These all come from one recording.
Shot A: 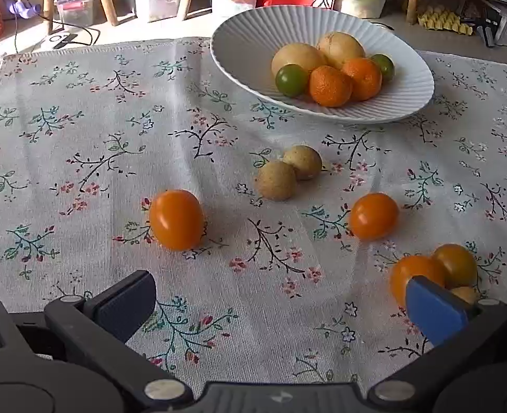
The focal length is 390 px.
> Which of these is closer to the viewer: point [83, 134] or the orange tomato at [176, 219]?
the orange tomato at [176, 219]
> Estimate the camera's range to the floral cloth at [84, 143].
27.5 centimeters
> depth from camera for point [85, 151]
26.9 centimeters
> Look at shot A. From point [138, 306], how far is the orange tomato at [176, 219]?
9.6 centimeters
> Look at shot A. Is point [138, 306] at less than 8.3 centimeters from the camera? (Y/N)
N
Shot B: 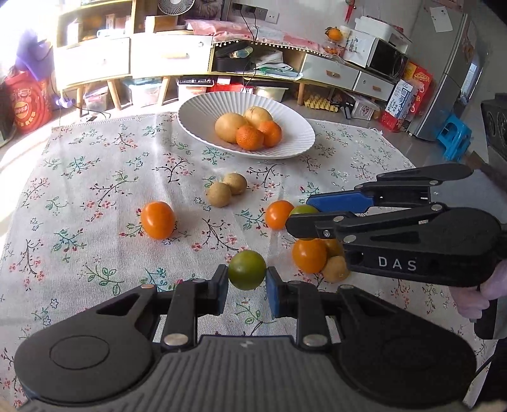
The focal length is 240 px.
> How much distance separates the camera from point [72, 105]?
82.7 centimeters
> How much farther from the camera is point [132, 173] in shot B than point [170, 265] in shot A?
3.9 centimeters
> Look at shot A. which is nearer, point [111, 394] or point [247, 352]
point [111, 394]
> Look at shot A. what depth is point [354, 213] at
24.2 centimeters
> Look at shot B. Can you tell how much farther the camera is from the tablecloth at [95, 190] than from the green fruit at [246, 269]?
8.5 centimeters
